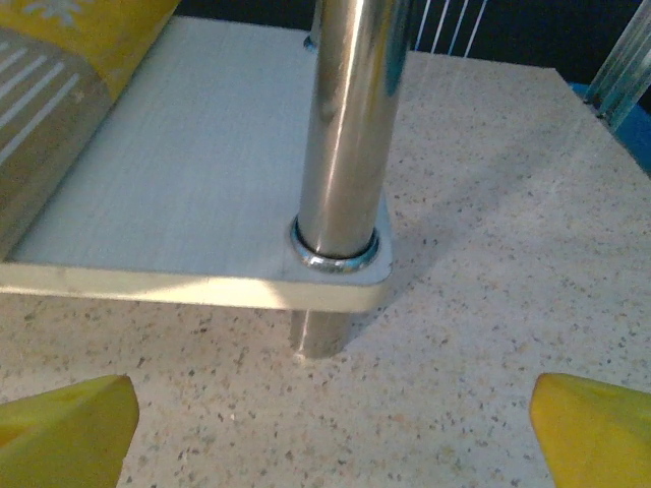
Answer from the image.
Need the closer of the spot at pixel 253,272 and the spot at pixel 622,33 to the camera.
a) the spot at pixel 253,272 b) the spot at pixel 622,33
a
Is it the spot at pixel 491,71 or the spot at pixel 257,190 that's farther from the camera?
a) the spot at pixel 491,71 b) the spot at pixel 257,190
a
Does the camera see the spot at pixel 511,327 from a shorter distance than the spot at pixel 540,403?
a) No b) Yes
a
